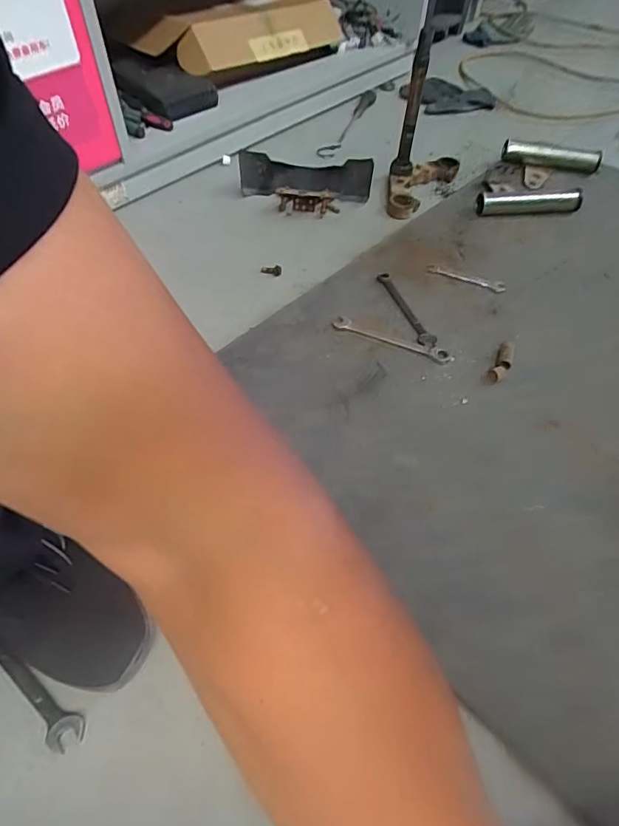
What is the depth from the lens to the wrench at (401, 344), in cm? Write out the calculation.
Edges: (333, 321), (453, 360)
Real size across the line of sight ~ 17.5 cm
Apparent size = sqrt((453 - 333)**2 + (360 - 321)**2) = 126 px
Focal length ~ 500 px
Depth = focal length * real size / apparent size = 500 * 17.5 / 126 = 69.4 cm
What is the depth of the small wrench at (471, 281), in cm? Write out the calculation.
Edges: (427, 269), (505, 289)
Real size across the line of sight ~ 12.6 cm
Apparent size = sqrt((505 - 427)**2 + (289 - 269)**2) = 81 px
Depth = focal length * real size / apparent size = 500 * 12.6 / 81 = 77.8 cm
